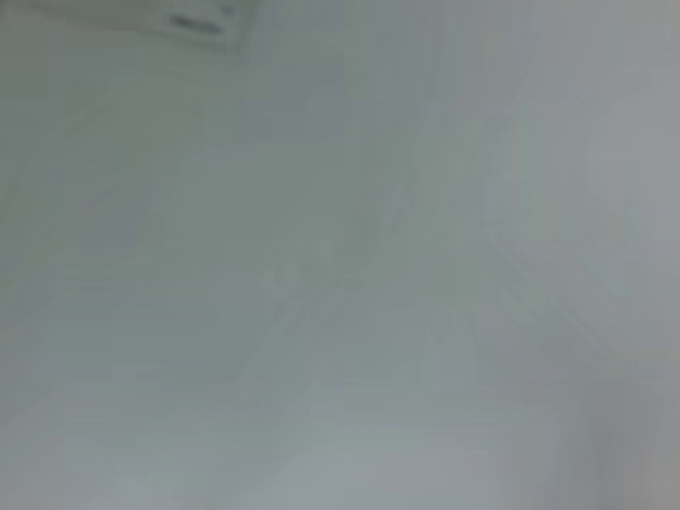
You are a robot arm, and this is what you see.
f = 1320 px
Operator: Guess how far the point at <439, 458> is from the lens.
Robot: 11 in
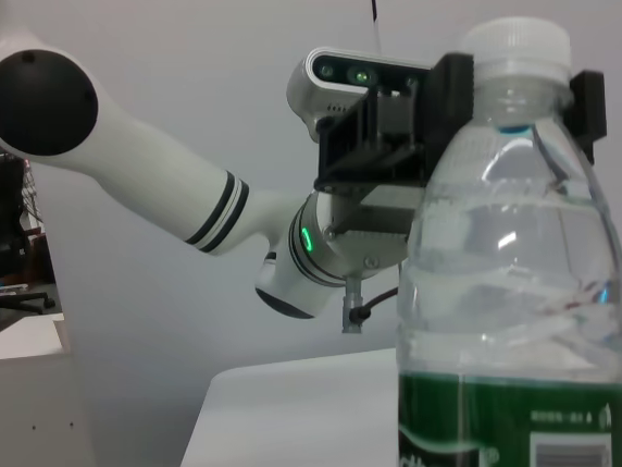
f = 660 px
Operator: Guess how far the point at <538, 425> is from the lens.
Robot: 7 in
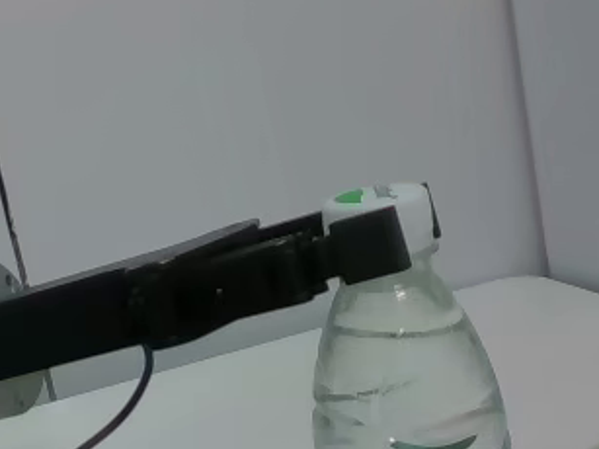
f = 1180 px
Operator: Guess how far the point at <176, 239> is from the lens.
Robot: 32 in
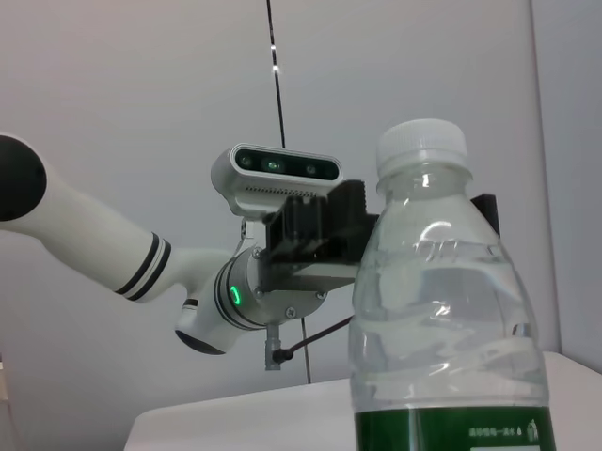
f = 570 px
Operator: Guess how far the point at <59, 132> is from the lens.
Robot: 30 in
